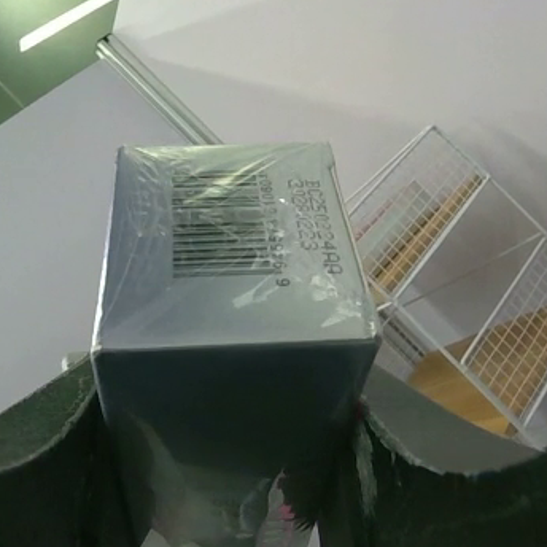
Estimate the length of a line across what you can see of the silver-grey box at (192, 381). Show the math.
Real size ≈ 3.4 cm
Endpoints: (98, 384), (365, 377)
Size in the image = √((365 − 98)² + (384 − 377)²) = 267 px
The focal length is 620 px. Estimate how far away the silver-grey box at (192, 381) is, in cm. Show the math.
Distance from the camera = focal length × real size ÷ size in the image = 620 × 3.4 ÷ 267 = 7.9 cm
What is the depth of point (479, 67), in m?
0.614
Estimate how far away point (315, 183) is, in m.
0.097
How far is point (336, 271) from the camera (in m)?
0.084
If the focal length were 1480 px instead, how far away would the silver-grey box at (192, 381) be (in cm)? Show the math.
Distance from the camera = focal length × real size ÷ size in the image = 1480 × 3.4 ÷ 267 = 18.8 cm
